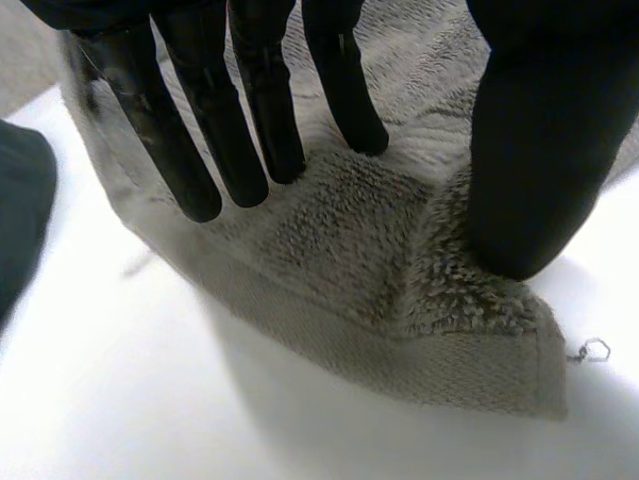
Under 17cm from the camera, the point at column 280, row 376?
yes

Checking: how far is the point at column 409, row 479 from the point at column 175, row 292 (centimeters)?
I'd say 10.4cm.

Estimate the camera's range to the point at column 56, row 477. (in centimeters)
Close to 12.5cm.

